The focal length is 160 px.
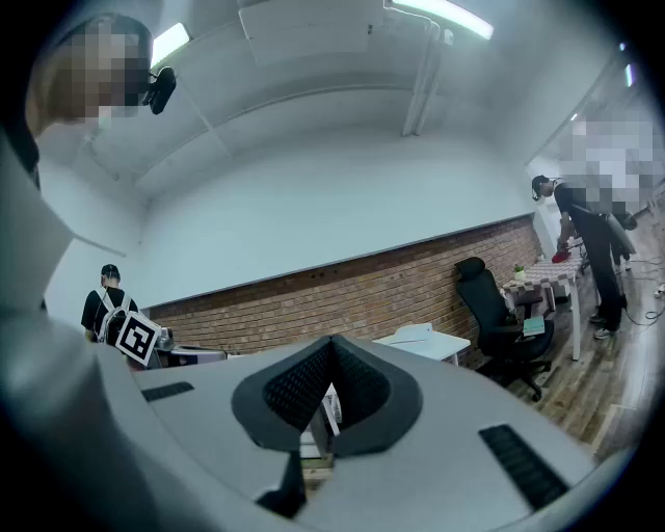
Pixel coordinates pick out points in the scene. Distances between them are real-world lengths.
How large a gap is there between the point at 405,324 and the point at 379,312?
242 millimetres

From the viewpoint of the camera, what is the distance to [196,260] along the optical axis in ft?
4.071

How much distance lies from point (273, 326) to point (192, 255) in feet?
3.584

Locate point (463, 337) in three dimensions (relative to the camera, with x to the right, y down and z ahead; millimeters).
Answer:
(1160, 678, 1078)

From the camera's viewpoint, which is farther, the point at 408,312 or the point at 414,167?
the point at 414,167

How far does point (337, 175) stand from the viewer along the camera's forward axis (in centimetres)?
137.3

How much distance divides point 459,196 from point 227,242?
7.533 feet

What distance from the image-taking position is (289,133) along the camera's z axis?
5.038ft

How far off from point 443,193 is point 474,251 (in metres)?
0.663

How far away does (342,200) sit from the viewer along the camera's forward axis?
1303 millimetres

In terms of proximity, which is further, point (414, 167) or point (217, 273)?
point (414, 167)

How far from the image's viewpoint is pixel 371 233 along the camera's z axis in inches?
47.87

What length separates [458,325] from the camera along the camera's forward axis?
3.639ft

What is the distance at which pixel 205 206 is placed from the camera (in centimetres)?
137.9

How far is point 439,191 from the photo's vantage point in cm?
129.9

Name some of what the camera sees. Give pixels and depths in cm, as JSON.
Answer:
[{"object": "folder", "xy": [413, 334], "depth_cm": 82.1}]

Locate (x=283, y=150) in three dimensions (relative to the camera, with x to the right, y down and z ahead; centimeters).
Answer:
(-56.0, -123.6, 149.4)

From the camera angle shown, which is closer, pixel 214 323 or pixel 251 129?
pixel 214 323
